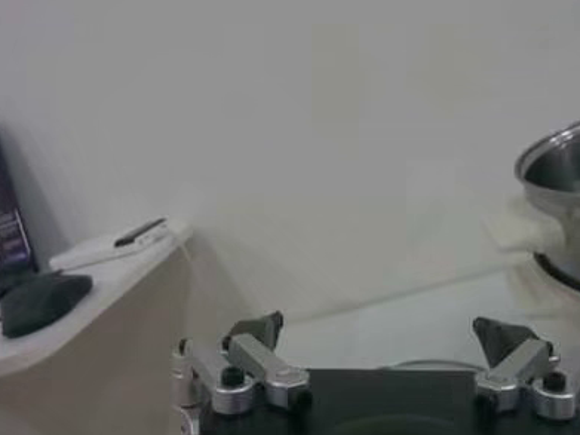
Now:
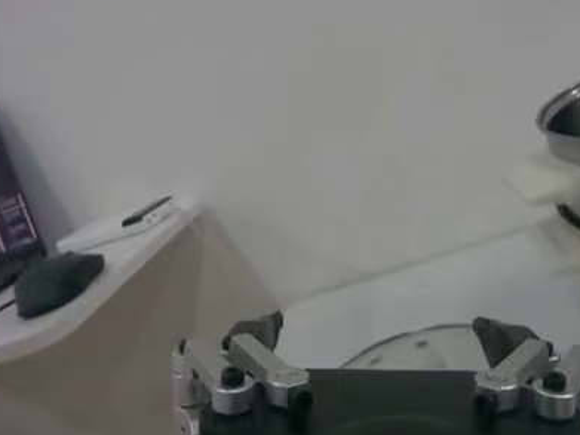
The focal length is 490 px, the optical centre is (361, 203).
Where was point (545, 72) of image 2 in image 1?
[535, 113]
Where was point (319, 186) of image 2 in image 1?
[311, 215]
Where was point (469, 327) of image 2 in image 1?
[450, 363]
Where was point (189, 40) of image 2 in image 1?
[190, 69]
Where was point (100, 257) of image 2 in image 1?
[88, 278]
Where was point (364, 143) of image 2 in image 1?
[356, 175]
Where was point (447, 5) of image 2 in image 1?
[441, 45]
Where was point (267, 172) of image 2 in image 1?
[260, 199]
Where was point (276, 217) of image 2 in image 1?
[267, 243]
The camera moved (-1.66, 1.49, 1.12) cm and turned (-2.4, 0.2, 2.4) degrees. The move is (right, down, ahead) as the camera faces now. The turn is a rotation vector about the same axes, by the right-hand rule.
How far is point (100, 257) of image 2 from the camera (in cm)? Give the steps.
In image 1: (88, 278)
Lens distortion: small
With the camera's turn undone = (88, 278) rotated by (2.4, -0.2, -2.4) degrees = (90, 269)
Parallax in y = 269 - 257 = 12 px
Pixels from centre = 269 - 203 = 66 px
Depth = (focal length * move down - pixels from centre * move ahead) / parallax = (490 * 1.49 - 66 * 1.12) / 12 = (730.1 - 73.92) / 12 = 656.18 / 12 = 54.7 cm
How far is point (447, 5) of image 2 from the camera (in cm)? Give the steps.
In image 1: (441, 45)
Lens distortion: small
With the camera's turn undone = (441, 45) rotated by (2.4, -0.2, -2.4) degrees = (433, 19)
Parallax in x = 433 - 447 = -14 px
Pixels from centre = 433 - 361 = 72 px
Depth = (focal length * move right - pixels from centre * move ahead) / parallax = (490 * (-1.66) - 72 * 1.12) / (-14) = (-813.4 - 80.64) / (-14) = -894.04 / (-14) = 63.9 cm
